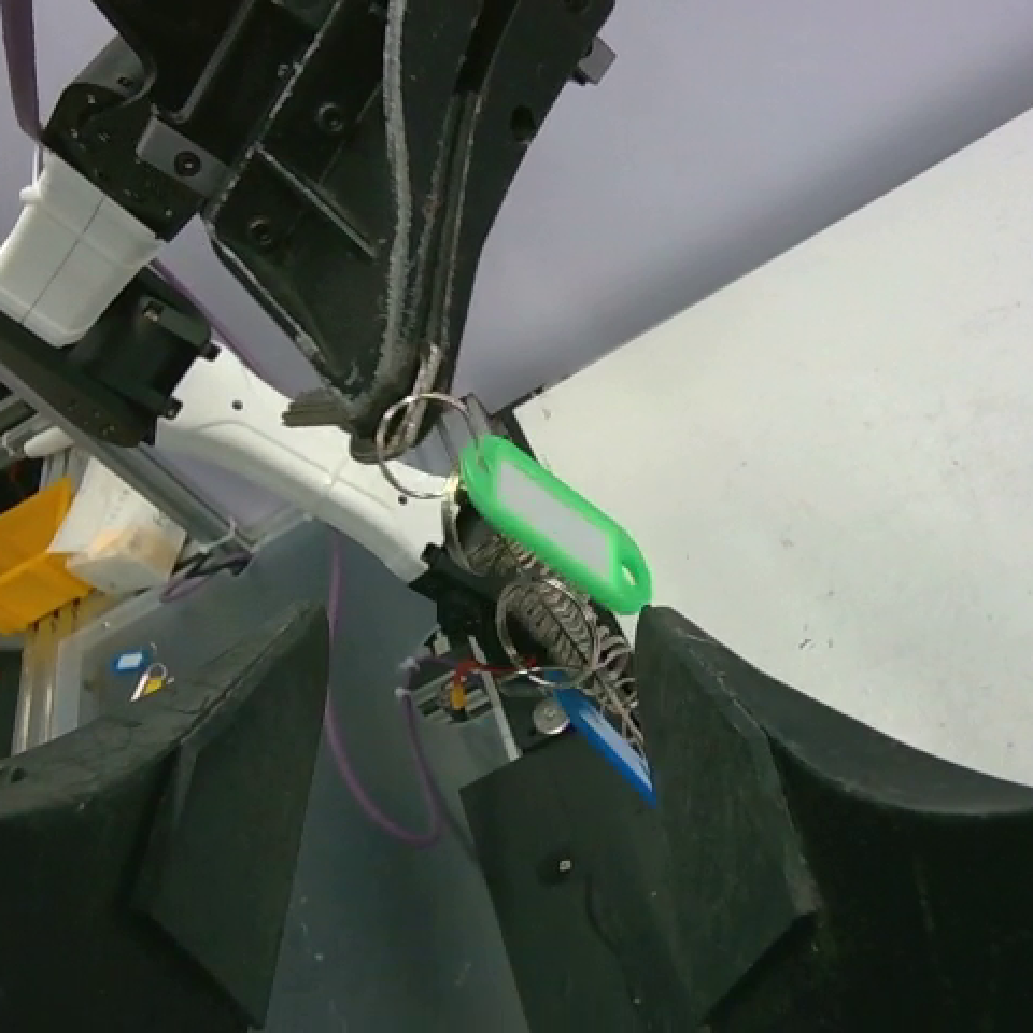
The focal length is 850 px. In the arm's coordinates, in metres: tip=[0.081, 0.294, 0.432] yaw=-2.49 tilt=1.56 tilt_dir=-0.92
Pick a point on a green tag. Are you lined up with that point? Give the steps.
Green tag: at (556, 517)
Where the gripper would land, going straight down: (835, 1014)
Offset right in the picture ≈ 0.016 m (measured parallel to the ground, though from here the point appears left of the landing spot)
Offset up in the picture ≈ 0.017 m
Picture right, in the arm's axes = (cos(yaw), sin(yaw)) = (cos(-2.49), sin(-2.49)) = (-0.795, -0.606)
Picture up, in the arm's axes = (-sin(yaw), cos(yaw)) = (0.606, -0.795)
Move = offset right * picture right + offset up * picture up = 0.016 * (-0.795, -0.606) + 0.017 * (0.606, -0.795) = (-0.002, -0.023) m
Target = tip + move = (0.081, 0.294) + (-0.002, -0.023) = (0.079, 0.271) m
Length of the move = sqrt((-0.002)^2 + (-0.023)^2) = 0.023 m
Lined up (within 0.02 m)? 0.023 >= 0.02, so no
